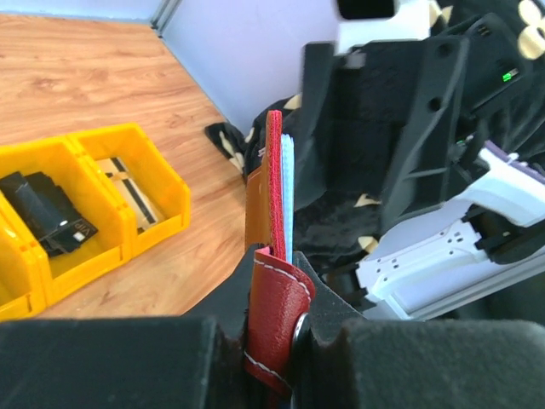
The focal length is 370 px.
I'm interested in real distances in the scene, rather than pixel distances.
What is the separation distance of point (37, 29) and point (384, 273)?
0.738m

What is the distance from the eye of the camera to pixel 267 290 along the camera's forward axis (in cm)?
8.0

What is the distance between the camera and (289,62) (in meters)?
0.866

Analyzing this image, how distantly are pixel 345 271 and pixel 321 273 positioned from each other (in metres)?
0.180

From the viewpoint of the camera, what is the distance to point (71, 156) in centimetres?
47.6

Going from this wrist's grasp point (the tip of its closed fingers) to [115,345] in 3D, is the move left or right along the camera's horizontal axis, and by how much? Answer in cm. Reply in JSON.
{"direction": "left", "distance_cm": 1.7}

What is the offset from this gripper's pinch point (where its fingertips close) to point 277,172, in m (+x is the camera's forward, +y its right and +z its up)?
(-0.042, -0.002, 0.029)

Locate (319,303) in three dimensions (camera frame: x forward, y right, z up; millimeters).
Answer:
(87, 11, -24)

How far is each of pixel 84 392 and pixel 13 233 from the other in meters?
0.427

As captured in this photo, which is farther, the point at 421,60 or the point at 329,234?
the point at 329,234

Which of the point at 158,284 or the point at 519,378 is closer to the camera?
the point at 519,378

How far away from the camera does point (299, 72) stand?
2.832 ft

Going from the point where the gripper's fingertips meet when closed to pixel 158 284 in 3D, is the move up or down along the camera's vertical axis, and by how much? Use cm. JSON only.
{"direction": "down", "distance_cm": 9.7}

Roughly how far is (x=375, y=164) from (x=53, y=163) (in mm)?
436

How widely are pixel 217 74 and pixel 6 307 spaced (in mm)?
746

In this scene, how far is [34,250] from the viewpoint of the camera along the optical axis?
0.381 m

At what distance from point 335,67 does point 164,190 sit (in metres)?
0.414

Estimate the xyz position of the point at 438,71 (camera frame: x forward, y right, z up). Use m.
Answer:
(0.202, 0.093, 0.074)

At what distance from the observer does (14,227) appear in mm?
380

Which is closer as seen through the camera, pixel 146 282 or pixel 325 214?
pixel 146 282

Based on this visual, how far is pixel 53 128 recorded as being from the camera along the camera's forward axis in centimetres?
57.1

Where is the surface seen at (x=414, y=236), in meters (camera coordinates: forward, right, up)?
(0.739, 0.289, -0.065)

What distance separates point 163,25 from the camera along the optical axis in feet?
3.169

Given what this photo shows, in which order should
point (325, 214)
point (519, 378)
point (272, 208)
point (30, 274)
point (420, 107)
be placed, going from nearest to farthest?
point (519, 378), point (272, 208), point (420, 107), point (30, 274), point (325, 214)

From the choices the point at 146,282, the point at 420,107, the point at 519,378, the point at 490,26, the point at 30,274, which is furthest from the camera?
the point at 146,282

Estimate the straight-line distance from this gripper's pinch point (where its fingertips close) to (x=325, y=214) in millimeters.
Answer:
560

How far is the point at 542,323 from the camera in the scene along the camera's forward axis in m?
2.139
